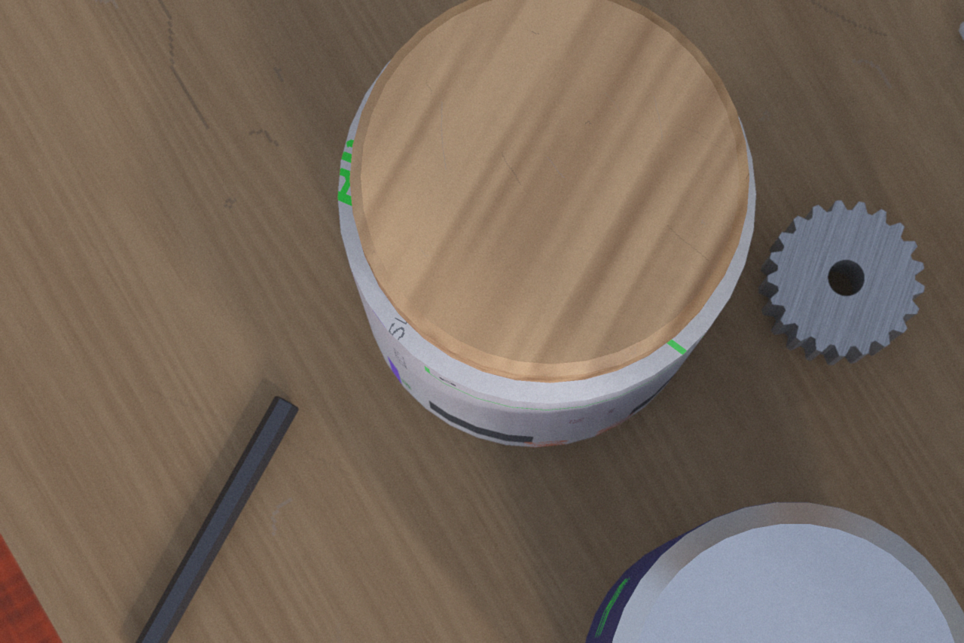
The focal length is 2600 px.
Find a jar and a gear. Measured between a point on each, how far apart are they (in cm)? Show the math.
Jar: at (544, 213), depth: about 45.2 cm
Gear: at (866, 269), depth: about 56.7 cm
Difference across the image: about 7.3 cm
Depth difference = 56.7 - 45.2 = 11.5 cm
Straight-line distance = sqrt(difference across the image^2 + depth difference^2) = sqrt(7.3^2 + 11.5^2) = 13.6 cm
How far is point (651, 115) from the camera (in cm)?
45.4
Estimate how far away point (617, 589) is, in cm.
52.9
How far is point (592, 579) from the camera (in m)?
0.578
